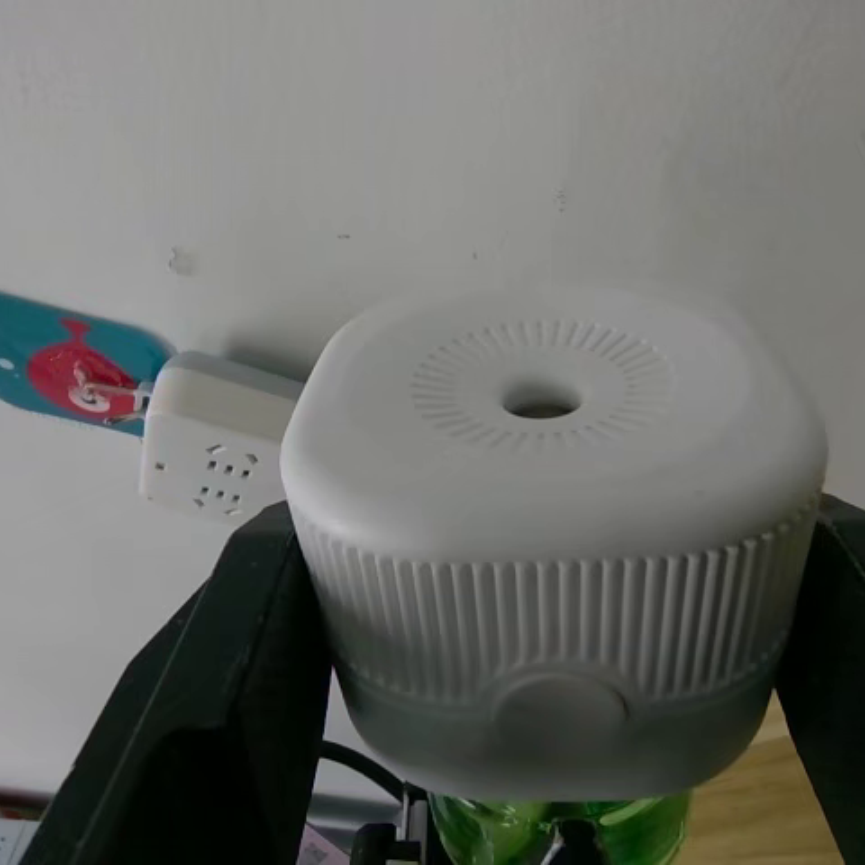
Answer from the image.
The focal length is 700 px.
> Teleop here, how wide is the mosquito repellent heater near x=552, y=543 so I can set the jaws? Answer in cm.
That'd be about 5.1 cm.
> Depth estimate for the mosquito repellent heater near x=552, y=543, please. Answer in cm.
Close to 6.1 cm.
